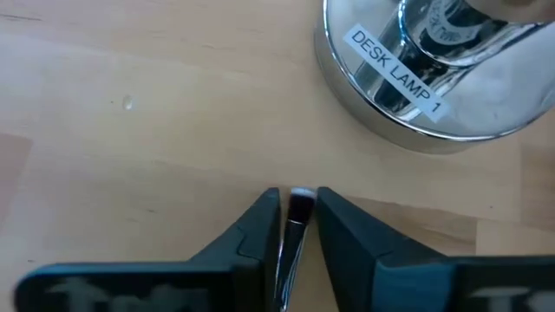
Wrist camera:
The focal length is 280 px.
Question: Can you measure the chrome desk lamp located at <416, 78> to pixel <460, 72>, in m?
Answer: 0.016 m

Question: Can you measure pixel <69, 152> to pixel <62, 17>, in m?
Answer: 0.064 m

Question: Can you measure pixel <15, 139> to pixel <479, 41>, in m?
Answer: 0.176 m

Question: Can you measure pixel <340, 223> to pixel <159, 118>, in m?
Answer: 0.087 m

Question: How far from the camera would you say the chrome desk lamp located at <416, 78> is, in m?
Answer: 0.105 m

